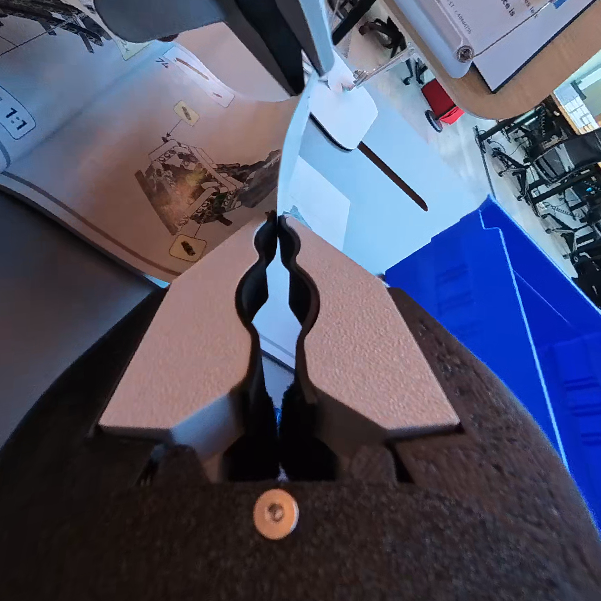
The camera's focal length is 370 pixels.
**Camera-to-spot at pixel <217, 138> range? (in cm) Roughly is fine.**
24

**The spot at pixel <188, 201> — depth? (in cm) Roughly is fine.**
20

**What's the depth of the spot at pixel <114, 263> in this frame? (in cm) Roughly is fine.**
17

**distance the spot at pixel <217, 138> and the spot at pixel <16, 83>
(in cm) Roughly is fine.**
12

